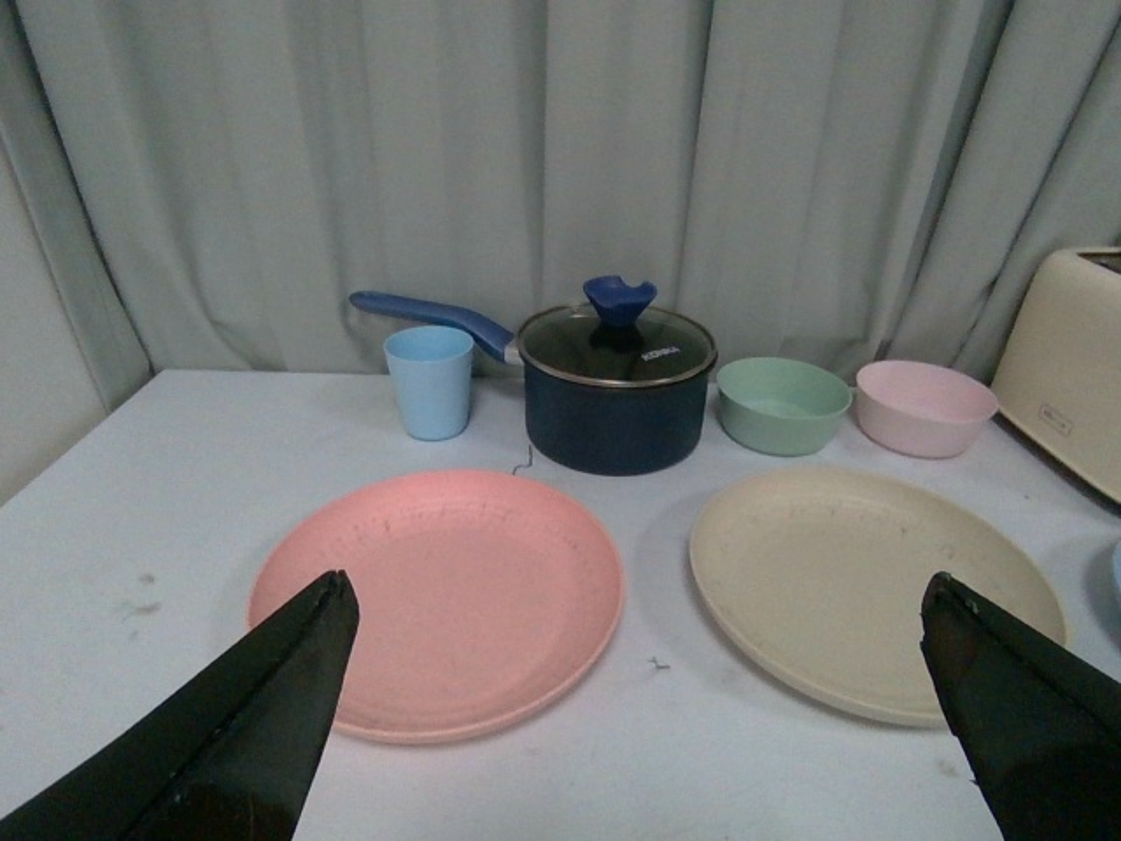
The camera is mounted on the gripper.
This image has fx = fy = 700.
If a printed copy of the photo were rotated by 180 degrees twice, where would the beige plate located at (x=815, y=559) be, left or right? Answer: right
To push the beige plate located at (x=815, y=559) off the nearer of the photo's left and right edges, which side of it do I poke, left or right? Answer: left
A puck slides from the cream toaster horizontally toward the right border of the image. Will it go over the image's central vertical line? Answer: no
If a robot that mixes up left and right were told to grab the one on the left in this view, which of the cream toaster or the blue cup would it grab? Answer: the cream toaster
